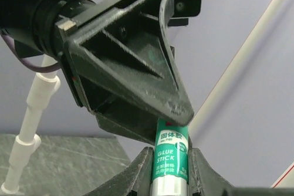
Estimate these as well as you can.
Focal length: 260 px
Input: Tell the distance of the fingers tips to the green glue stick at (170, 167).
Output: around 2.7 cm
